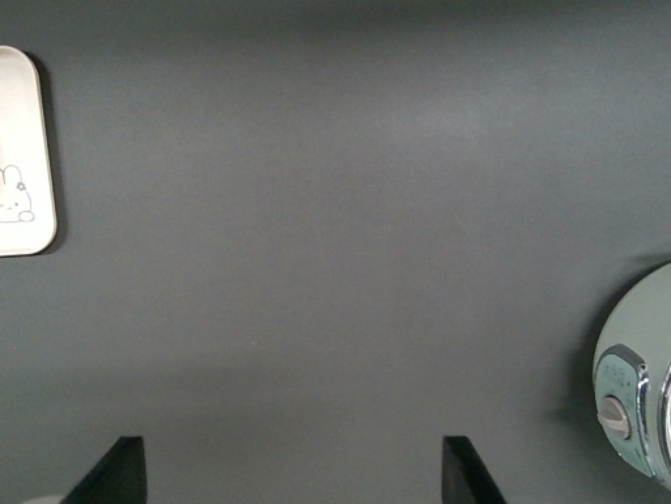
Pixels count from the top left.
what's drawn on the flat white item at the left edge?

a line-drawn cartoon bunny

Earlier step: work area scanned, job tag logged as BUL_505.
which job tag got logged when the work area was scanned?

The logged job tag was BUL_505.

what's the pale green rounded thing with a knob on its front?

It looks like a small countertop appliance with a control dial, only partly in view.

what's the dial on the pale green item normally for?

It's turned by hand to pick a setting on the appliance.

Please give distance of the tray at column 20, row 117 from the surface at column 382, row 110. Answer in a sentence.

The actual distance between the tray at column 20, row 117 and the surface at column 382, row 110 is close to 15.5 inches.

